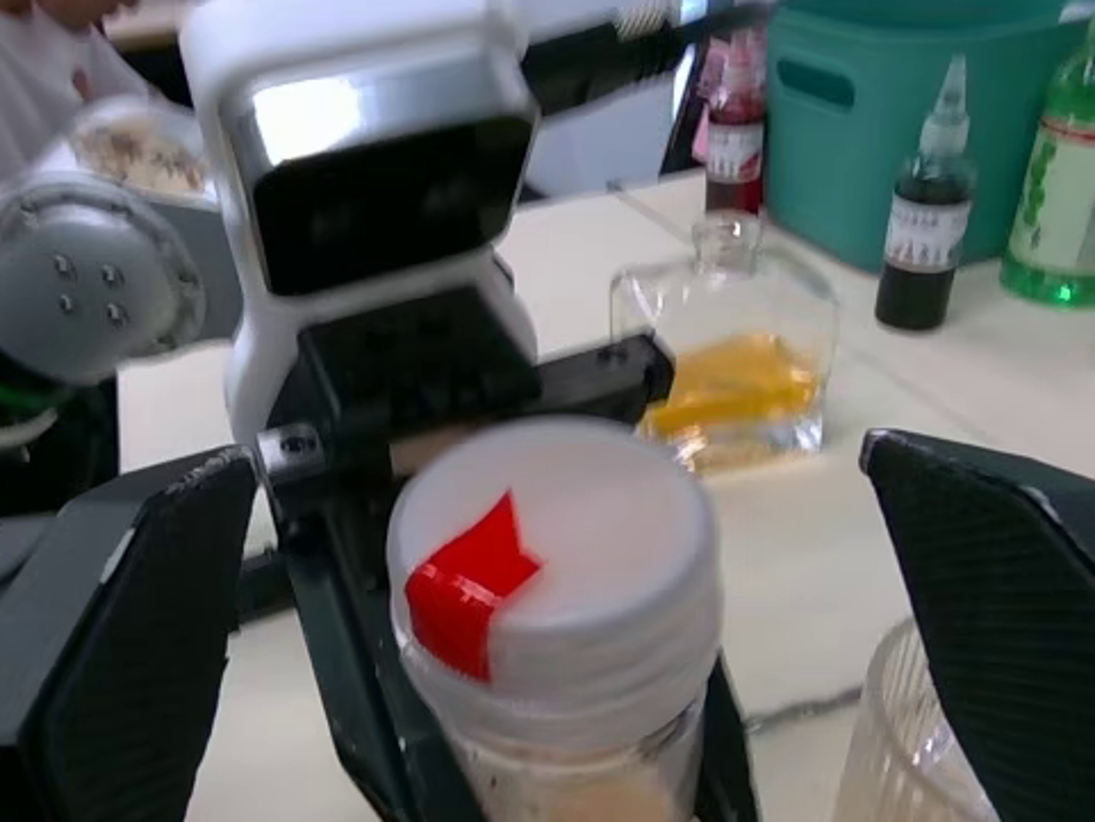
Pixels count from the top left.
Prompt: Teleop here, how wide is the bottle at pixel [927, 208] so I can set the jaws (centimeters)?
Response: I'd say 3.8cm.

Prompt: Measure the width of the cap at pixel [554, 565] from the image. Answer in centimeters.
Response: That'd be about 3.5cm.

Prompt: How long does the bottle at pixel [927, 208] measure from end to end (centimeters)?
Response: Looks like 14.5cm.

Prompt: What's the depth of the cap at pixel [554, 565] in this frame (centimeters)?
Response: Looks like 9.2cm.

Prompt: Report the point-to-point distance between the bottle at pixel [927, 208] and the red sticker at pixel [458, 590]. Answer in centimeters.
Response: Estimated: 46.6cm.

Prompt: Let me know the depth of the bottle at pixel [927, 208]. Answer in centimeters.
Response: About 47.3cm from the camera.

